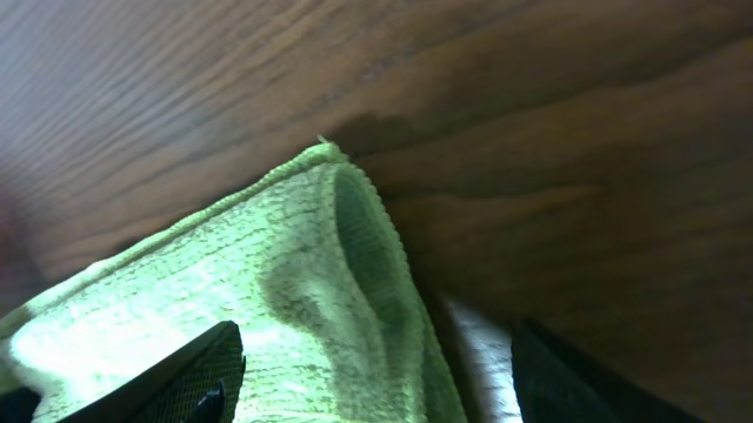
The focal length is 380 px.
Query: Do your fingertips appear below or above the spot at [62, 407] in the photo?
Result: above
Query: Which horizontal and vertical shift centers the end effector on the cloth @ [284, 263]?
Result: 29 millimeters to the left, 3 millimeters up
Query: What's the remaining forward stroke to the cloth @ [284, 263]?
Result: 34 millimeters
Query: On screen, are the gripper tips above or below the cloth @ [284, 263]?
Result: below
